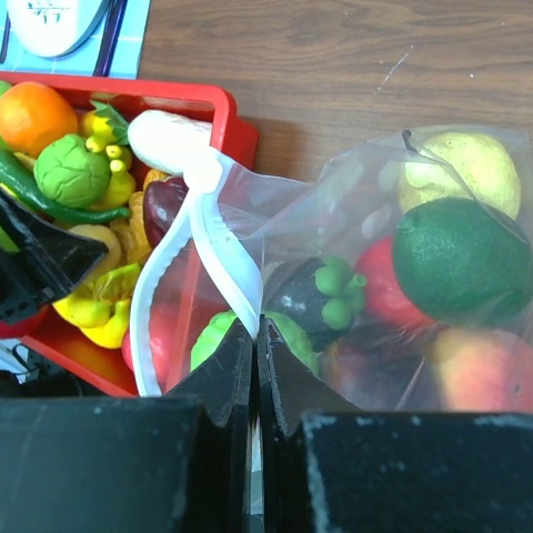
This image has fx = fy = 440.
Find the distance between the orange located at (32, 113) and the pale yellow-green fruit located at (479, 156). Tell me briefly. Roughly 39.4 centimeters.
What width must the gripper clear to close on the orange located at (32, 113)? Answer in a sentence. I'd say 6.9 centimeters.
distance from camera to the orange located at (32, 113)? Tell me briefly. Looks like 41.8 centimeters.
